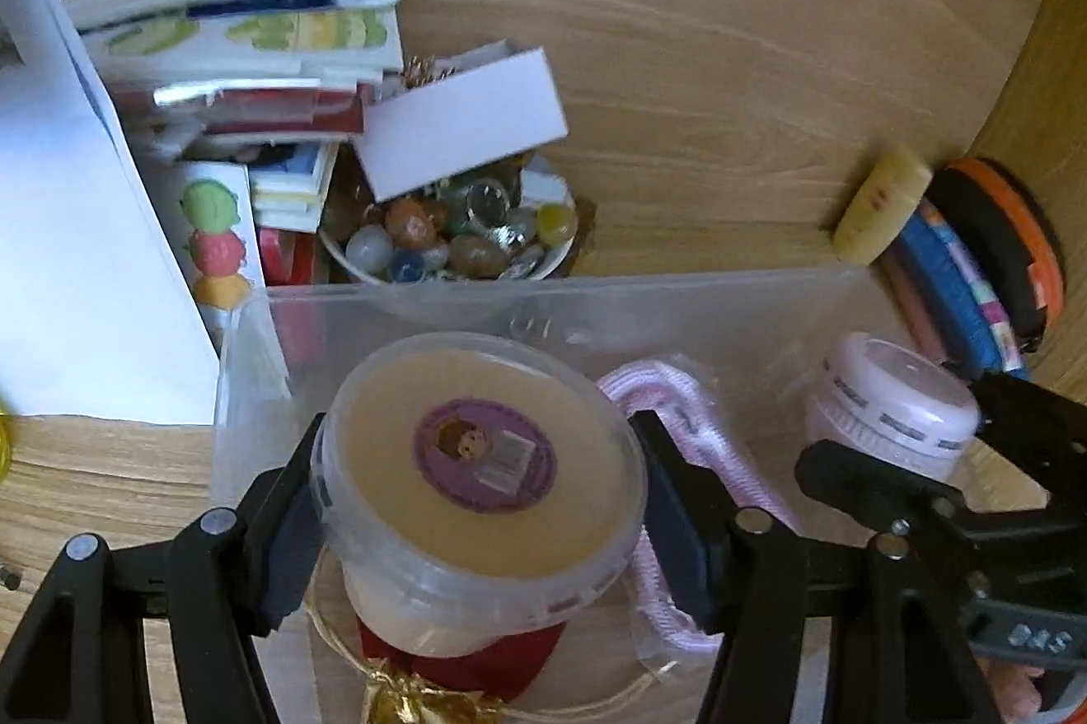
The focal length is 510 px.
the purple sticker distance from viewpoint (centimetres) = 8.9
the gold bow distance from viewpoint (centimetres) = 10.9
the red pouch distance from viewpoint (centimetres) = 12.8
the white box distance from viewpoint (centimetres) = 16.3
